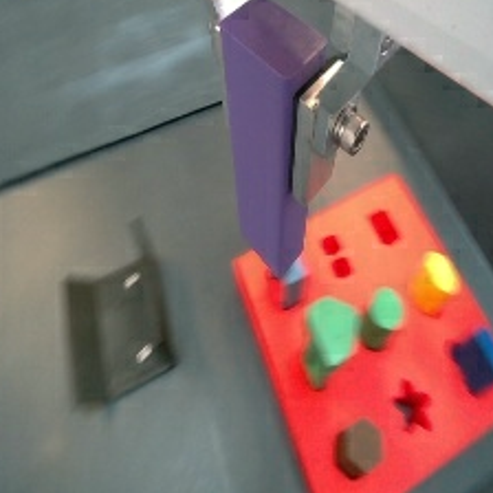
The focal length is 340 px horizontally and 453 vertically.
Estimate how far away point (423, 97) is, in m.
0.506
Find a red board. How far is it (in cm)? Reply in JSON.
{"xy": [368, 384], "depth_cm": 34.9}
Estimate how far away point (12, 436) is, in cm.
38.2
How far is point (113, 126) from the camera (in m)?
0.547
